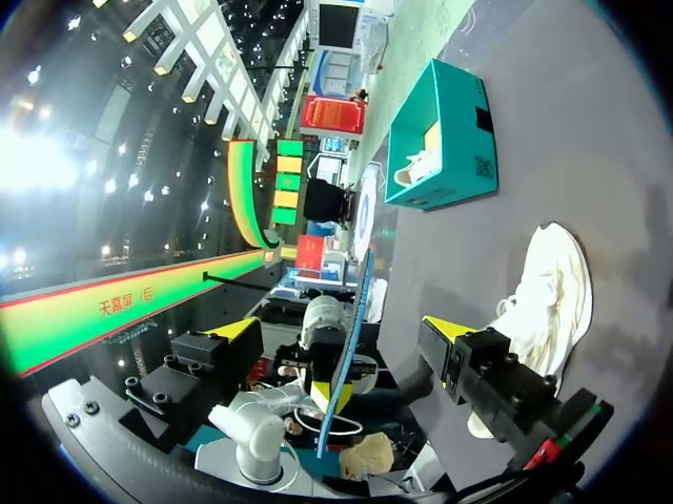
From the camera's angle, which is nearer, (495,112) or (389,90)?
(495,112)

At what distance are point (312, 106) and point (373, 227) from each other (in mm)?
5246

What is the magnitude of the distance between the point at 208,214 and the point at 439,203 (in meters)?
7.642

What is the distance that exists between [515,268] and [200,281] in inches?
305.38

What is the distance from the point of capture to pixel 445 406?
36.6cm

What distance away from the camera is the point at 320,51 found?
6.296m

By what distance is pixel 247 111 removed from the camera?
6.833 m

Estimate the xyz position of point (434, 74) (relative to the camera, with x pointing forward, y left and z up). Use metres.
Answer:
(0.338, -0.196, 0.350)

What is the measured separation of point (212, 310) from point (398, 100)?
334.37 inches

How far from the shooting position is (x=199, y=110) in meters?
4.840

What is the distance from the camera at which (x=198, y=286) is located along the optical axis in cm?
605.6

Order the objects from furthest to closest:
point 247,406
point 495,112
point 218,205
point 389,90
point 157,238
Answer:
1. point 218,205
2. point 157,238
3. point 389,90
4. point 247,406
5. point 495,112

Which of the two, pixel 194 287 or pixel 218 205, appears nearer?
pixel 194 287

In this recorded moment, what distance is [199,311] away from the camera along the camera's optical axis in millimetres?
6401

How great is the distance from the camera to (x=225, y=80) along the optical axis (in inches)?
200.85

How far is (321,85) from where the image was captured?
672.0 centimetres

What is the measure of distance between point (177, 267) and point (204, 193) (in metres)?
2.509

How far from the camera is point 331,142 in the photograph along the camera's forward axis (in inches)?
287.55

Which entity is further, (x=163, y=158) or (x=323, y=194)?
(x=323, y=194)

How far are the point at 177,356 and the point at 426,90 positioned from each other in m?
0.668

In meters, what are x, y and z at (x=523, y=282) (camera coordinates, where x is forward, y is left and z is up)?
(0.199, -0.219, -0.050)

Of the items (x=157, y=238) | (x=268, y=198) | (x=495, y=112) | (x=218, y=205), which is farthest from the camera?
(x=268, y=198)

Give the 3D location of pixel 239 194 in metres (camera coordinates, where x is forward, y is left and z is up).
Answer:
(7.171, 3.581, 1.639)
